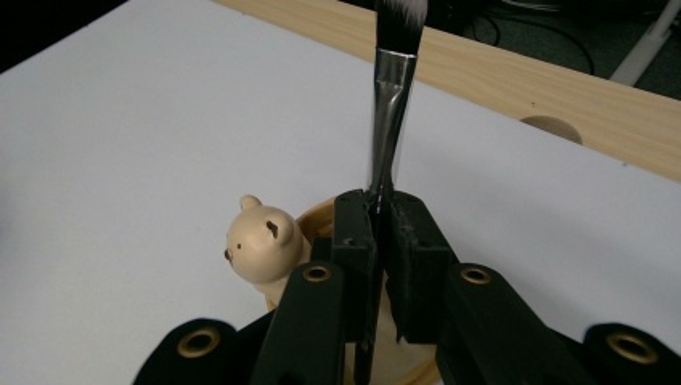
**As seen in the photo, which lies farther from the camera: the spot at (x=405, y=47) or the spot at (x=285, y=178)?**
spot at (x=285, y=178)

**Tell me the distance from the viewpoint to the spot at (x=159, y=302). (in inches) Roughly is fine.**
9

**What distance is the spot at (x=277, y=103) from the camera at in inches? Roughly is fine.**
12

